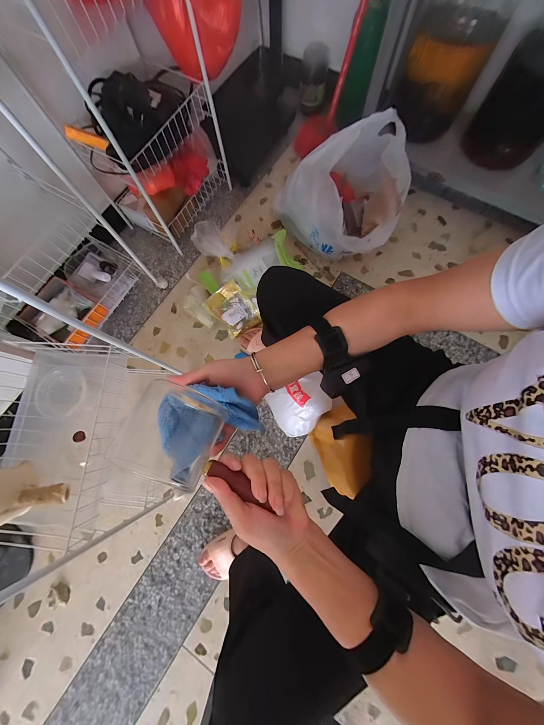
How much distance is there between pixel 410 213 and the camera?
109.6 cm

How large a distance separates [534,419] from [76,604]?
113.0 centimetres

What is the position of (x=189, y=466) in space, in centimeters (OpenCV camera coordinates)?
(-10.8, 13.6, 32.9)

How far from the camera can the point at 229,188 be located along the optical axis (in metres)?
1.107

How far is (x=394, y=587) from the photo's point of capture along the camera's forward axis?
0.275m

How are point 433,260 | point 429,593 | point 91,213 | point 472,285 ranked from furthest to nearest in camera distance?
point 433,260 → point 91,213 → point 429,593 → point 472,285

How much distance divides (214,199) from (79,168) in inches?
18.45

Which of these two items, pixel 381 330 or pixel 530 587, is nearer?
pixel 530 587

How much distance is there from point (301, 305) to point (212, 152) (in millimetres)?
907

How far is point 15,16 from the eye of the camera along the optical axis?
0.507 m

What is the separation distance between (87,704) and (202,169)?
1627 mm

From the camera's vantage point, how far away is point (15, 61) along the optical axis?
56.3 cm

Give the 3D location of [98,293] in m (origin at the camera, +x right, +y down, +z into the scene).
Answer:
(-0.586, -0.233, 0.852)

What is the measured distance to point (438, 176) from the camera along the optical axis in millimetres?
1015

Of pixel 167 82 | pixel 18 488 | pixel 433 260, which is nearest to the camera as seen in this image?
pixel 18 488

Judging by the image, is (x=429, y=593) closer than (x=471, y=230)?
Yes

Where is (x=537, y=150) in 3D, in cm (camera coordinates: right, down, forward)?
(90.8, -72.6, 86.2)

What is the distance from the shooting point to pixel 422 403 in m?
0.345

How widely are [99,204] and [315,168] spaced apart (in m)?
0.765

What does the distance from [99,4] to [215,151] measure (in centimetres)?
49.7

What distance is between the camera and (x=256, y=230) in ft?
3.384

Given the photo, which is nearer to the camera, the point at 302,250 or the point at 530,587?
the point at 530,587

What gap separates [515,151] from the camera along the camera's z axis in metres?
0.866
